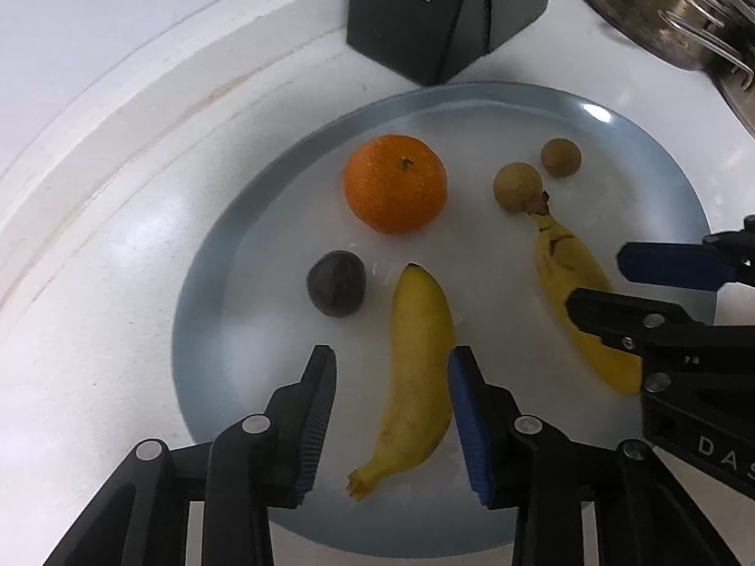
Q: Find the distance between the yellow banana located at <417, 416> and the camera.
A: Looking through the camera, the yellow banana located at <417, 416> is about 13.2 centimetres away.
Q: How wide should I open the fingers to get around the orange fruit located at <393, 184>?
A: To fit around the orange fruit located at <393, 184>, the fingers should spread 4.6 centimetres.
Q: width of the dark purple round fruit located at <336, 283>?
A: The real width of the dark purple round fruit located at <336, 283> is roughly 2.5 centimetres.
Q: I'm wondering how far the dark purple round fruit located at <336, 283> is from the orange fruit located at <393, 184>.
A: The segment joining the orange fruit located at <393, 184> and the dark purple round fruit located at <336, 283> has a length of 4.7 centimetres.
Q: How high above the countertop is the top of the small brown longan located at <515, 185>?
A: Measured up from the countertop, the highest point of the small brown longan located at <515, 185> is at 2.8 centimetres.
